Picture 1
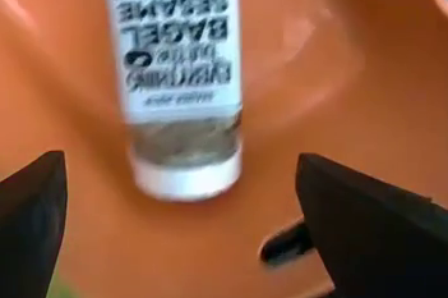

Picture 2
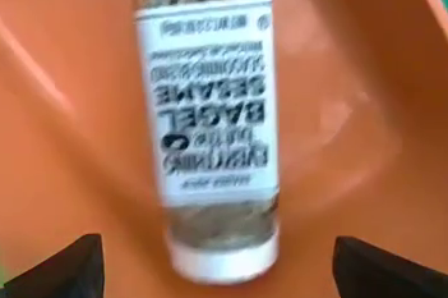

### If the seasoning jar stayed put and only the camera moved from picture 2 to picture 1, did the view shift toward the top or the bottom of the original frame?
the bottom

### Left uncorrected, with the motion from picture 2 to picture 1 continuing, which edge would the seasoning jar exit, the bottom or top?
top

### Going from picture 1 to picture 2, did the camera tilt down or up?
up

